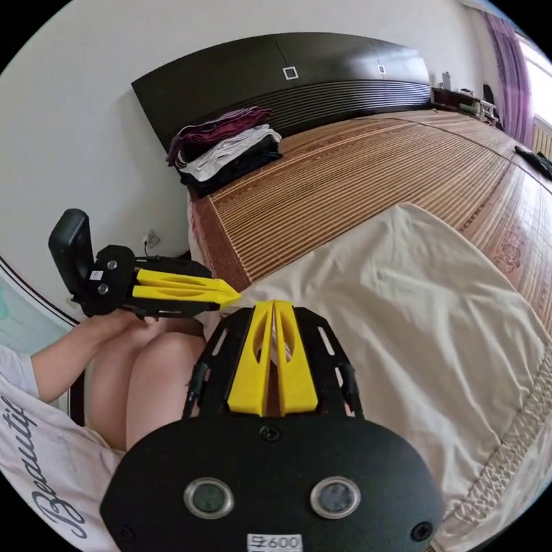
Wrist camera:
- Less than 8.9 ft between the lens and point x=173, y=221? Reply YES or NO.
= YES
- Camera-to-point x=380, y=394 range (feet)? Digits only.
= 0.9
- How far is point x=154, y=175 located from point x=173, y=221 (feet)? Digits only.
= 2.0
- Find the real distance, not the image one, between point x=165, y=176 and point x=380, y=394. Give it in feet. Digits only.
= 7.8
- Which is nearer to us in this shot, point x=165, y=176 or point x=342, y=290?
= point x=342, y=290
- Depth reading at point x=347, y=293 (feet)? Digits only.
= 1.3
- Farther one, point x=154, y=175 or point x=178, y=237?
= point x=178, y=237
